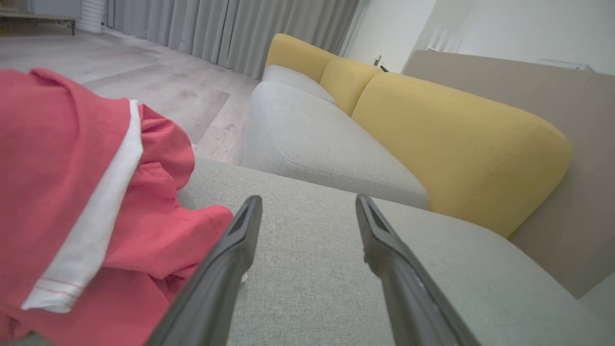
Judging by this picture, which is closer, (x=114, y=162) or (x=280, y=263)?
(x=114, y=162)

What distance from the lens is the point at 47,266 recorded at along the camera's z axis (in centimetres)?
11.2

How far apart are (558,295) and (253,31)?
11.996 ft

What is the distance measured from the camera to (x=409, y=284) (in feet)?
0.212

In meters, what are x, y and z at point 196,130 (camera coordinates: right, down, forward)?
(-0.612, -0.293, 1.275)

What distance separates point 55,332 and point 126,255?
55 millimetres

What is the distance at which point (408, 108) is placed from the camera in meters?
1.078

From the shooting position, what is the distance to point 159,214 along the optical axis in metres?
0.180

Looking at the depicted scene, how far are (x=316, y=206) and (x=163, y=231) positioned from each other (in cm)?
22.8

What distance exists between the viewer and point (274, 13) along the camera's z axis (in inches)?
117.81

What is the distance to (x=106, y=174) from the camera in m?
0.141

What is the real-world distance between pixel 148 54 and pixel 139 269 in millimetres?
2974

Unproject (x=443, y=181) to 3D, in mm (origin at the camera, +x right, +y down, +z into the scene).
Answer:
(456, -7, 788)

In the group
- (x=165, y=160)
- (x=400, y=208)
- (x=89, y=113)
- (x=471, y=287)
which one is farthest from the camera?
(x=400, y=208)

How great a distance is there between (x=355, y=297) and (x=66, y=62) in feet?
7.067

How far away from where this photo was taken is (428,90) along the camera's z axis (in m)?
1.018

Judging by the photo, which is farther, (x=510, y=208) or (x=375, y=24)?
(x=375, y=24)

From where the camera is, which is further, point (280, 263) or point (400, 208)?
point (400, 208)

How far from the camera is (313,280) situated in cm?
23.4

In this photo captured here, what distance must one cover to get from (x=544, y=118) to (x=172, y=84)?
2.212 metres

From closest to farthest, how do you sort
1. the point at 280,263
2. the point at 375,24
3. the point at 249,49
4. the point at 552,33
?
1. the point at 280,263
2. the point at 552,33
3. the point at 375,24
4. the point at 249,49

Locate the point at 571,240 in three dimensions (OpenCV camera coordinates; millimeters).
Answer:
(796, 172, 669)

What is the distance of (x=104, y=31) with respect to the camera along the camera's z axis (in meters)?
2.486
